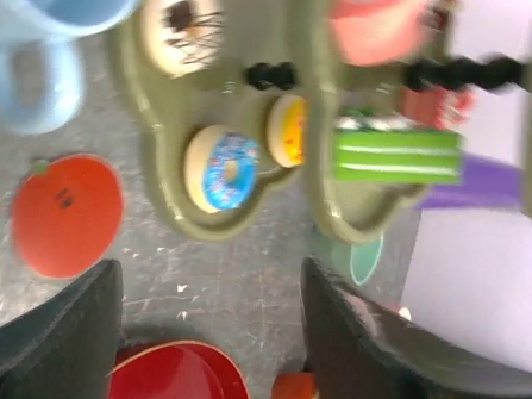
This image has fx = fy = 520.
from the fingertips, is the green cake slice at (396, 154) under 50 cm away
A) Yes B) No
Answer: A
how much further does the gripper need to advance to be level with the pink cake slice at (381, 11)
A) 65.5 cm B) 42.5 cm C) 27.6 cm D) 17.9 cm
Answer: D
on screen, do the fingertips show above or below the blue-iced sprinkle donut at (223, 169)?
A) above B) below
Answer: B
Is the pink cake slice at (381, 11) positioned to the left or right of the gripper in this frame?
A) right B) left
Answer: A
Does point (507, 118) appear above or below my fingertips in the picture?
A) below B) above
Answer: B
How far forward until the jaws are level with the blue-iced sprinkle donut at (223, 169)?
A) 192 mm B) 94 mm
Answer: A
